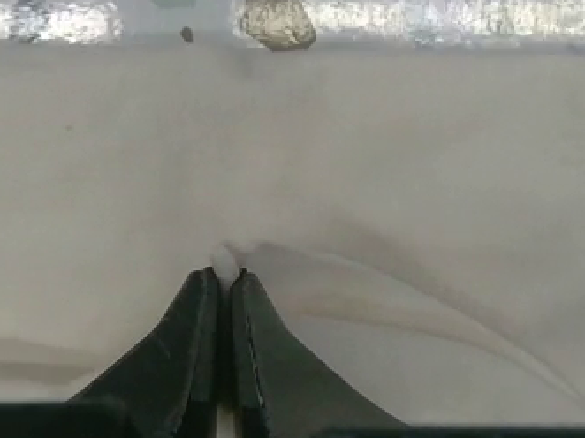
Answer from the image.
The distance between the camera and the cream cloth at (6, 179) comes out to 19 cm.
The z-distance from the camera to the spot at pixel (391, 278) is 20 cm.
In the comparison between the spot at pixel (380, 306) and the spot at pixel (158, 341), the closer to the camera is the spot at pixel (158, 341).
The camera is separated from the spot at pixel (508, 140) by 19 cm.
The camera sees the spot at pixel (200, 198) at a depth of 19 cm.
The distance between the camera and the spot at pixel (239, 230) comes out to 20 cm.
